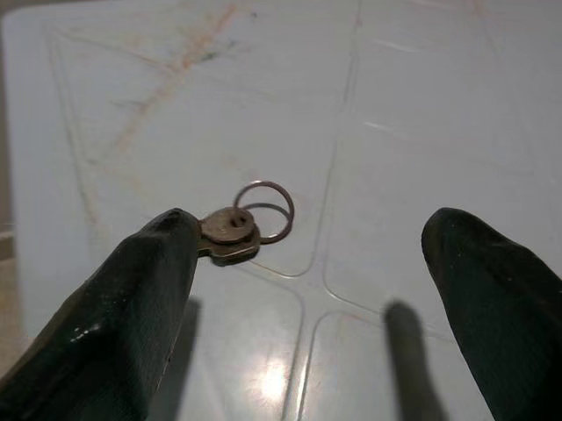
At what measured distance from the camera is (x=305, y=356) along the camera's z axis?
0.395 feet

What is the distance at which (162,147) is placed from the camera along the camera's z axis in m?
0.177

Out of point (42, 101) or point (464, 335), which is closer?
point (464, 335)

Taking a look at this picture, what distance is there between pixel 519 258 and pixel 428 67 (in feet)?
0.737

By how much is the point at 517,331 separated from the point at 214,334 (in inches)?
3.55

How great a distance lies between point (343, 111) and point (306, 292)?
0.121 metres

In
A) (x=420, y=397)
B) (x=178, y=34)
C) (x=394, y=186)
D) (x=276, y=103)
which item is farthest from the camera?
(x=178, y=34)

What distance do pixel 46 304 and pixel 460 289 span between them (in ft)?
0.429

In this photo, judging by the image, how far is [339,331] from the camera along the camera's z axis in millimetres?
127

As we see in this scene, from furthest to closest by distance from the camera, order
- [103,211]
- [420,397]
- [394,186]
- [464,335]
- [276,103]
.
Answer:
[276,103], [394,186], [103,211], [420,397], [464,335]

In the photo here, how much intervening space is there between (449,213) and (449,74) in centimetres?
20.0

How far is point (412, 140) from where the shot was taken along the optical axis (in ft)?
0.656

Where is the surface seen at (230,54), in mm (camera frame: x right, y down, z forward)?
(-34, -104, 240)

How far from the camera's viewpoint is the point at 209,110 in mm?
200

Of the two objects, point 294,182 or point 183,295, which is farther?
point 294,182

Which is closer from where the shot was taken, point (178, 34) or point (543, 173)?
point (543, 173)

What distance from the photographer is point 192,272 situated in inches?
3.97

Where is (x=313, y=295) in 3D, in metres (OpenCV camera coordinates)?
(0.012, 0.034, 0.135)

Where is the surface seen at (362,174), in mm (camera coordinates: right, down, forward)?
(41, -16, 178)

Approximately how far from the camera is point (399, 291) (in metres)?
0.139

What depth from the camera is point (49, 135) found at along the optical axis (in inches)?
6.90

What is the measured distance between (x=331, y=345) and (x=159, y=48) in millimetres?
216

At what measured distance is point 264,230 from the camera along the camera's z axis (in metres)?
0.151
